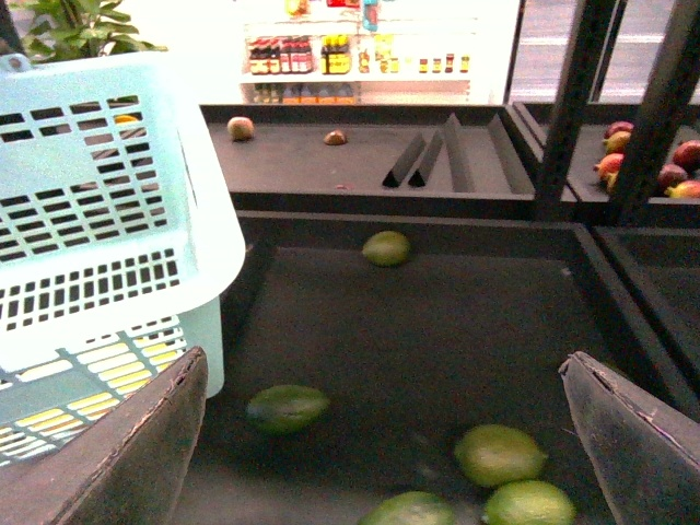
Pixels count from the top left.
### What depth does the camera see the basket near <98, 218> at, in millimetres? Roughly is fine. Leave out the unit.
426

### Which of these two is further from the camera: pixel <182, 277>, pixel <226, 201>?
pixel <182, 277>

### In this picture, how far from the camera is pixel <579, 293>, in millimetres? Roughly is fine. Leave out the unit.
761

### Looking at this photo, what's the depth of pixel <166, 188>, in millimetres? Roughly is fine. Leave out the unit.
433

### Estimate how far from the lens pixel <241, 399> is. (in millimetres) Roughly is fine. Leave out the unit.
537

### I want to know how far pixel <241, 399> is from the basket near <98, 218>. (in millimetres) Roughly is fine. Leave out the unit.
264

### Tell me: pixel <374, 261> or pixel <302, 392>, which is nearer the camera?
pixel <302, 392>

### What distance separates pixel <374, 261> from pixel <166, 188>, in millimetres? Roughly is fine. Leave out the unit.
459

